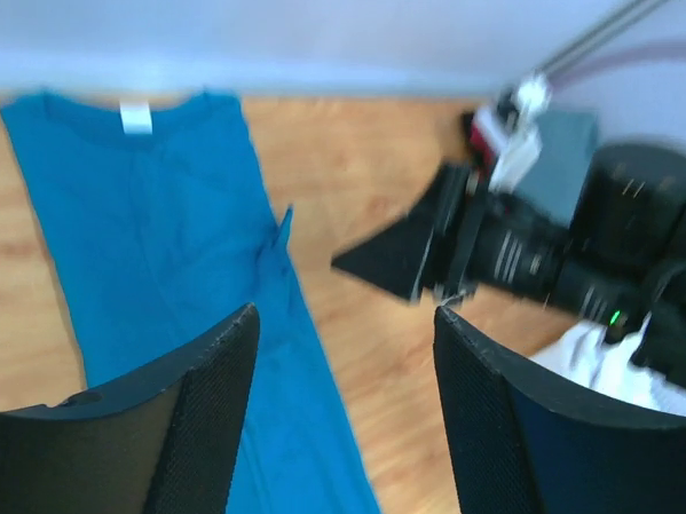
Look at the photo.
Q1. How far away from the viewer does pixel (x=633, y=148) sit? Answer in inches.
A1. about 9.7 inches

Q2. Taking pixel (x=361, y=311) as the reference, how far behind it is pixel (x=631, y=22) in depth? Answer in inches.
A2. about 6.2 inches

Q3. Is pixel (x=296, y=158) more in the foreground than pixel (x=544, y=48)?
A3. yep

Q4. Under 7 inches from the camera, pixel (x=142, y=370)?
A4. yep

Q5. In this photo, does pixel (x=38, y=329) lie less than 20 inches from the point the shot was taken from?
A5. yep

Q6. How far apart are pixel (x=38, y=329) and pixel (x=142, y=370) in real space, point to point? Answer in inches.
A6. about 12.5 inches

